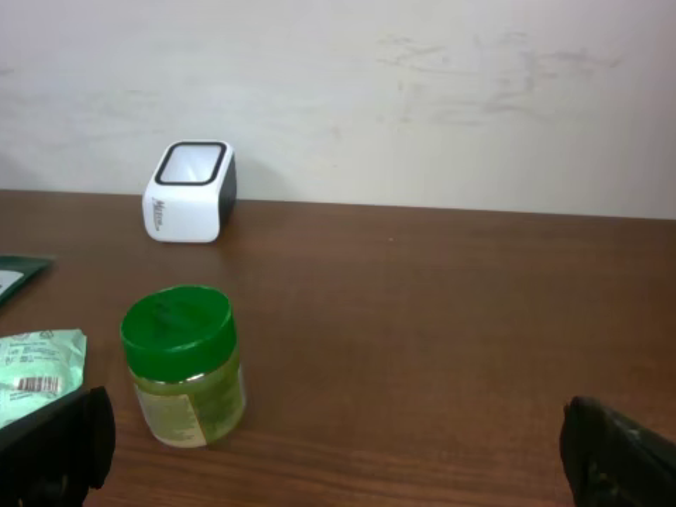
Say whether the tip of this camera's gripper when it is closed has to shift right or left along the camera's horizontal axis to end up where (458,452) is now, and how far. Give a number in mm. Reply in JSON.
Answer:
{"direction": "right", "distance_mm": 79}

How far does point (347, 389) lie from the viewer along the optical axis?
1.100 feet

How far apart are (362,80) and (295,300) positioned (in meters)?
0.296

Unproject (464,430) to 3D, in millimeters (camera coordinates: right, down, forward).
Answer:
(83, 117, 304)

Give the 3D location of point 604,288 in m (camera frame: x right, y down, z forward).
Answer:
(0.263, 0.034, 0.455)

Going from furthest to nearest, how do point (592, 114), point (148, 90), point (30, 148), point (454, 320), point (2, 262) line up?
point (30, 148) > point (148, 90) > point (592, 114) > point (2, 262) > point (454, 320)

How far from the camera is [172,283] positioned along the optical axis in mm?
462

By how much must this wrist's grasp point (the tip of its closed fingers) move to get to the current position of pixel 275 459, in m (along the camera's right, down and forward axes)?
(-0.036, 0.094, 0.189)

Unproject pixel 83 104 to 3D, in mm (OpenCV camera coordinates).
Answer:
(-353, -206, 620)

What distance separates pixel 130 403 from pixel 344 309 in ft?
0.636

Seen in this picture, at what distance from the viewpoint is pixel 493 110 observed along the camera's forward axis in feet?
1.841

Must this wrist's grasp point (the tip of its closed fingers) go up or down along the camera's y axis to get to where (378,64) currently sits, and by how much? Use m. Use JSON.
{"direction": "up", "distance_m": 0.263}

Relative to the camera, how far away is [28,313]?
1.369 feet

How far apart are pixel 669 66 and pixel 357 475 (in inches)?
21.75

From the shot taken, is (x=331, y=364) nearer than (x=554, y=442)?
No

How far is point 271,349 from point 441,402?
14.0cm

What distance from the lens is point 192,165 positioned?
552 mm

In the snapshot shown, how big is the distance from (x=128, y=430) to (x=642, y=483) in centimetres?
30.9

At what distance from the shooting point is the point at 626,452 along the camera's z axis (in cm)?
7.5

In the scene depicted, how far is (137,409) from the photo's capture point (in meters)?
0.318

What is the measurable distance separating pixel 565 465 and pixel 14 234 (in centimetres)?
65.4

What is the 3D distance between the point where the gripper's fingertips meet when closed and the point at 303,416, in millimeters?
233

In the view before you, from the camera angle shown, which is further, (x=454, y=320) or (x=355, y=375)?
(x=454, y=320)

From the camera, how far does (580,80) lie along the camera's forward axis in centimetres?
53.4

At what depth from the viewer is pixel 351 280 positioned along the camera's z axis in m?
0.467

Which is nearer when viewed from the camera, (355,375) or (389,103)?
(355,375)

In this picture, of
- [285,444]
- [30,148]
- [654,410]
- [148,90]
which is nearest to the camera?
[285,444]
